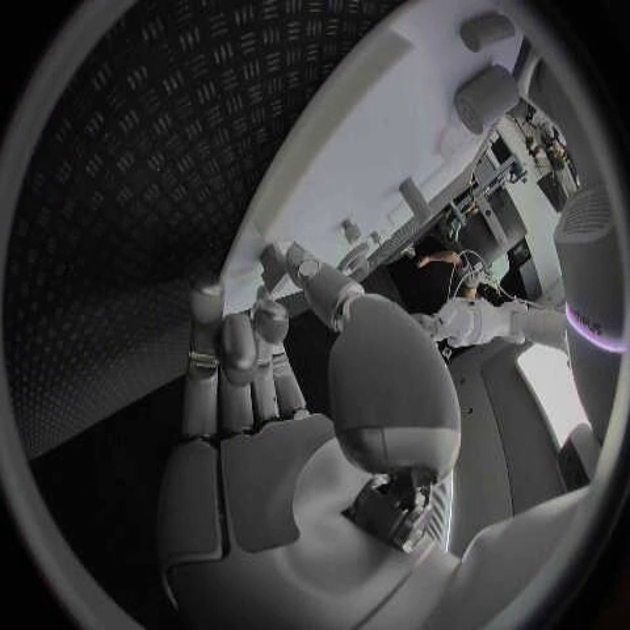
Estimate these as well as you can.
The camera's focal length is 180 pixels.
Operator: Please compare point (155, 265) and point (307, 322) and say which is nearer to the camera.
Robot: point (155, 265)
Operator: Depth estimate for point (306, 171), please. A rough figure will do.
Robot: 0.07 metres
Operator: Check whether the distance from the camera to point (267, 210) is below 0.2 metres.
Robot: yes
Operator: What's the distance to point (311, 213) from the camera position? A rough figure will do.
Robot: 0.10 metres
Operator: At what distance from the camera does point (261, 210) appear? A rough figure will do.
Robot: 0.08 metres
